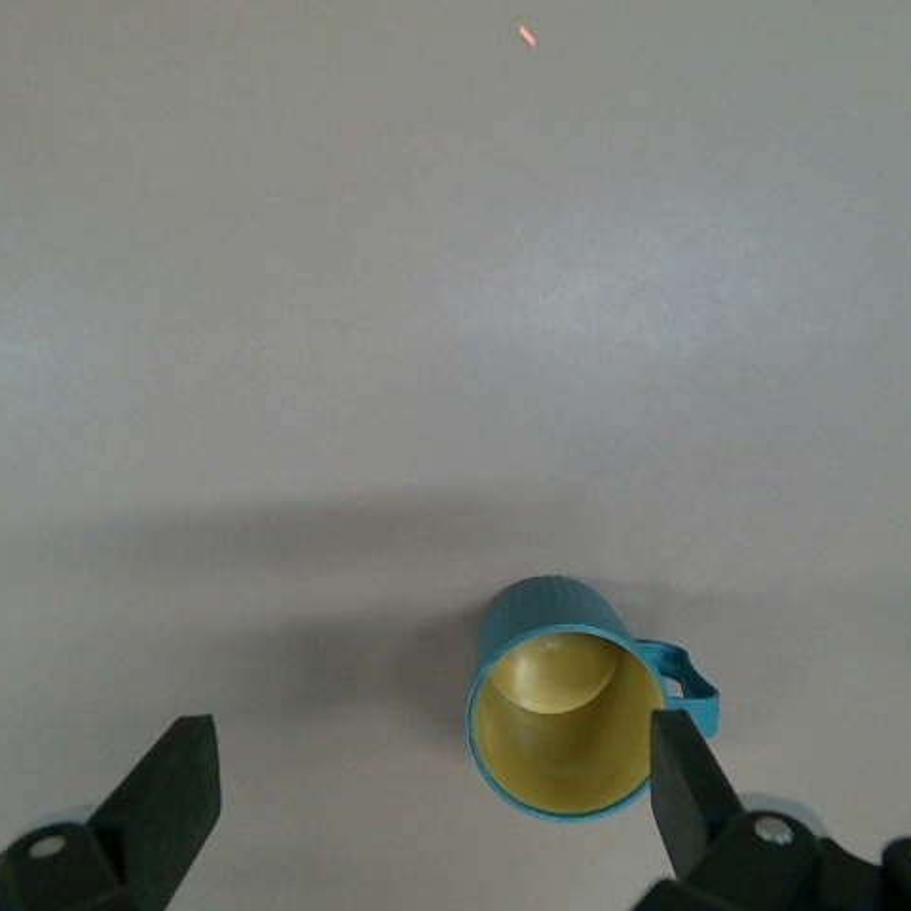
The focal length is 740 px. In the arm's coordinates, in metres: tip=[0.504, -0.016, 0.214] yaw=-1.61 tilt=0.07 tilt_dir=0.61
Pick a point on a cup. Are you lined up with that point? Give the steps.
Cup: pixel (566, 720)
Spot straight below the gripper: (476, 550)
Offset right in the image ≈ 0.045 m
Offset up in the image ≈ -0.084 m
Image right, in the arm's axes = (cos(yaw), sin(yaw)) = (cos(-1.61), sin(-1.61)) = (-0.039, -0.999)
Image up, in the arm's axes = (-sin(yaw), cos(yaw)) = (0.999, -0.039)
Move = offset right × image right + offset up × image up = 0.045 × (-0.039, -0.999) + (-0.084) × (0.999, -0.039) = (-0.086, -0.042) m
Goal = tip + move = (0.504, -0.016) + (-0.086, -0.042) = (0.418, -0.058) m
Distance to move = √((-0.086)² + (-0.042)²) = 0.096 m
Lined up (within 0.02 m)? 0.096 ≥ 0.02, so no
